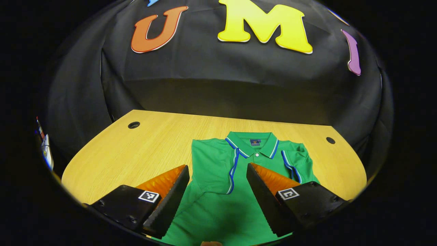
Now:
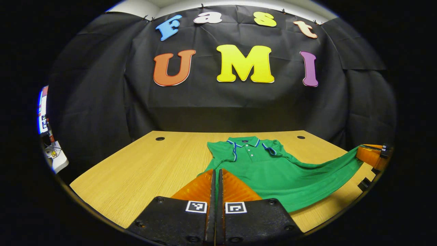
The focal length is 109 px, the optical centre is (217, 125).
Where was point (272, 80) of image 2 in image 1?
[310, 51]
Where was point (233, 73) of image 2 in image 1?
[246, 31]
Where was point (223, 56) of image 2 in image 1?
[228, 9]
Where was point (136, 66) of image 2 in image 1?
[114, 39]
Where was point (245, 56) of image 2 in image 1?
[265, 11]
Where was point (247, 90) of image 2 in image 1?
[269, 57]
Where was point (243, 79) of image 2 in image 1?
[262, 40]
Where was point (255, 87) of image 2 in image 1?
[283, 56]
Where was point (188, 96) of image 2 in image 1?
[171, 63]
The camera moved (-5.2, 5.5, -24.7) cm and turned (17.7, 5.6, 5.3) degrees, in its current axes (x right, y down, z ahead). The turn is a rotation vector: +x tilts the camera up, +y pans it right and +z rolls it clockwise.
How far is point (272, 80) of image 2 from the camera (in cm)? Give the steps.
In image 1: (310, 51)
Lens distortion: too large to triangulate
Estimated depth ≈ 55.9 cm
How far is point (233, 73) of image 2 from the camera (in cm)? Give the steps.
In image 1: (246, 31)
Lens distortion: too large to triangulate
Estimated depth ≈ 56.0 cm
